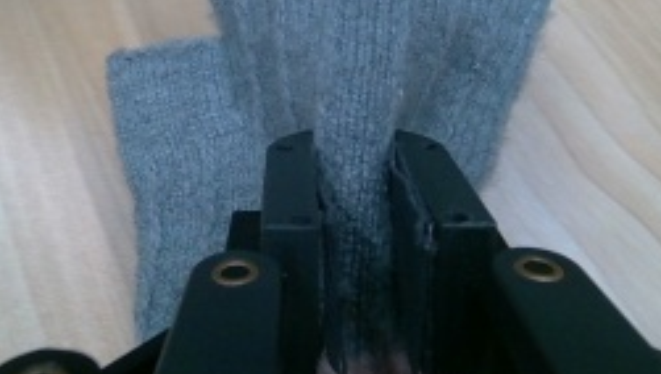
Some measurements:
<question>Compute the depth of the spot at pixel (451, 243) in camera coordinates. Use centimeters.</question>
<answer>7.6 cm.</answer>
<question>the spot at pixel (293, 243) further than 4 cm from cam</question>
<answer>Yes.</answer>
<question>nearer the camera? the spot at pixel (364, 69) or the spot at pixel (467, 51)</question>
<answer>The spot at pixel (364, 69).</answer>
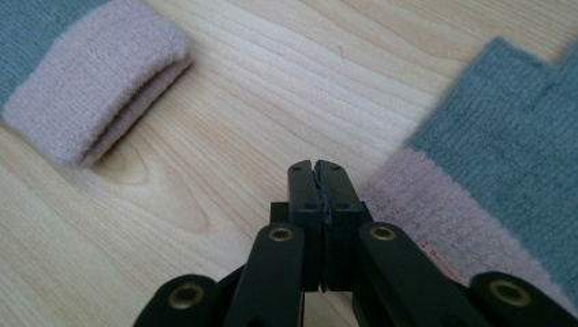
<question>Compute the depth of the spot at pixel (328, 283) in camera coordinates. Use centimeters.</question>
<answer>7.7 cm.</answer>
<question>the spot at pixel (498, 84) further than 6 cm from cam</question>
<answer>Yes.</answer>
